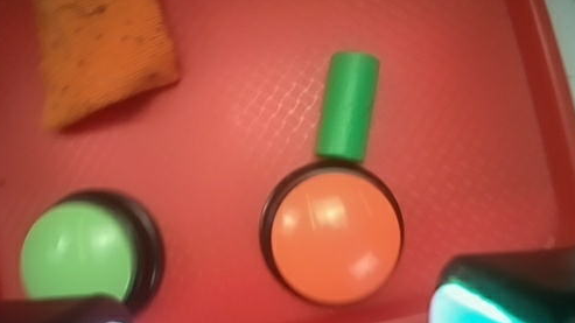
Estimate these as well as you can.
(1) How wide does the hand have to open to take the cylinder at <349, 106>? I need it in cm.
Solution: 3 cm
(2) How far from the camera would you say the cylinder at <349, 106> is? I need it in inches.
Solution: Roughly 9 in from the viewpoint.
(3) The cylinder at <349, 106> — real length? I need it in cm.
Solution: About 6 cm, I think.
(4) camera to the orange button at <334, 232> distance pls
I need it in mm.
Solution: Somewhere near 214 mm.
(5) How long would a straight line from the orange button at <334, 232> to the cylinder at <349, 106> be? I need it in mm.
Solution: 72 mm
